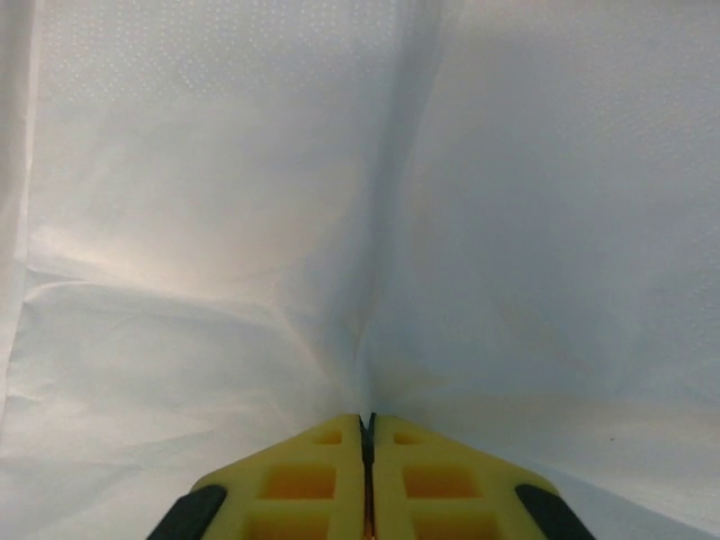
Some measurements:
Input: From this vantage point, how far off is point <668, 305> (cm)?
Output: Depth: 8.7 cm.
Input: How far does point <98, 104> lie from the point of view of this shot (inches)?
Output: It's about 4.0 in away.
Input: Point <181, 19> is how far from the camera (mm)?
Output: I'd say 95 mm.
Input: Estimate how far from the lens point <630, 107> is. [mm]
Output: About 91 mm.
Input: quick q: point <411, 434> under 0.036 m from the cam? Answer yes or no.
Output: No
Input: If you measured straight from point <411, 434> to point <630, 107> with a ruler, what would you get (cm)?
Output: Best guess: 8.0 cm.
